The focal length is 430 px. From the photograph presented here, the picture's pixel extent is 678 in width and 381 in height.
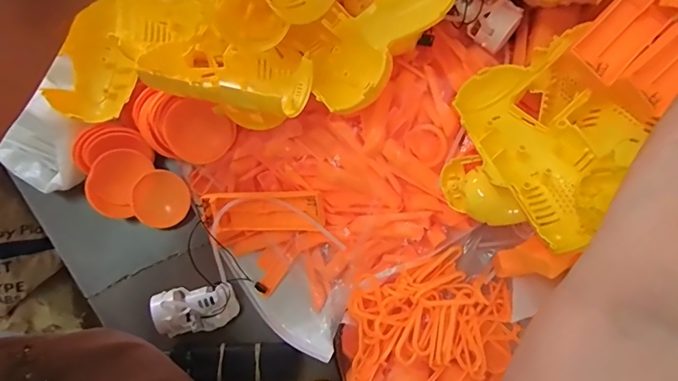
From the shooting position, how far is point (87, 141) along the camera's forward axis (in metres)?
0.388

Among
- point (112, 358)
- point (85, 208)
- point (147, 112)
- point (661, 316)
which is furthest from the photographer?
point (85, 208)

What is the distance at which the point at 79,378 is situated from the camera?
0.249m

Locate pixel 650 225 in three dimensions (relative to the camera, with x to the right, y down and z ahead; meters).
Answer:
(0.135, 0.015, 0.187)

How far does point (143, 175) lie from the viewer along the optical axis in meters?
0.409

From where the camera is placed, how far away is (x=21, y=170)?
1.339 feet

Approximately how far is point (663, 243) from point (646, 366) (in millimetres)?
51

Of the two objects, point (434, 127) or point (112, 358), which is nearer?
point (112, 358)

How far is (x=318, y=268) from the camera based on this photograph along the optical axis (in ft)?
1.322

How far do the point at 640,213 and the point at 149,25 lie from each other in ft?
1.299

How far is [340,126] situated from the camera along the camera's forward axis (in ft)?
1.163

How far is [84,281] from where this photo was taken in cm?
43.3

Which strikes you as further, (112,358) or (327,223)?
(327,223)

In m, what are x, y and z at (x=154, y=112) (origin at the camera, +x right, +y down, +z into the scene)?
(-0.159, -0.068, 0.373)

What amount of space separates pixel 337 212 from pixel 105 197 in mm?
219

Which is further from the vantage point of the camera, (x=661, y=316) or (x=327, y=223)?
(x=327, y=223)

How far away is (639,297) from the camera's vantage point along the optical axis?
0.589 feet

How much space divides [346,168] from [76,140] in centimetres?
24.5

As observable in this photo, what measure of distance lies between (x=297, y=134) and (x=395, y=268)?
14.2cm

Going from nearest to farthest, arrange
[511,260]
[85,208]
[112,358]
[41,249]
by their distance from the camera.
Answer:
1. [112,358]
2. [511,260]
3. [85,208]
4. [41,249]

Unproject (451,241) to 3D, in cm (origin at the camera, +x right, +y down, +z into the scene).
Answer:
(9.6, 4.4, 37.0)

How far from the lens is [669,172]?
18.9 cm

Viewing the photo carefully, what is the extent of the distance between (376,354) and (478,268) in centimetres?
11.5
